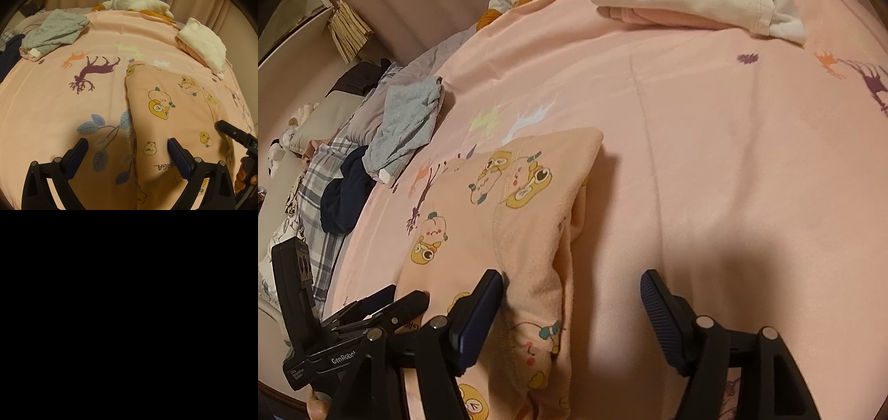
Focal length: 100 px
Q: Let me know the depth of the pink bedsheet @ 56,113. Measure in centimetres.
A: 12.2 centimetres
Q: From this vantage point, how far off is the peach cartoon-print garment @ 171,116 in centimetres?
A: 12.2 centimetres
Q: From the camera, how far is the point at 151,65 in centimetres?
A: 21.9 centimetres
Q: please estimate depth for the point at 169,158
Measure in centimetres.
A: 8.5 centimetres
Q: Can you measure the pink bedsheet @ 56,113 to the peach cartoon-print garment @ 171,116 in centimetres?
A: 16.4 centimetres
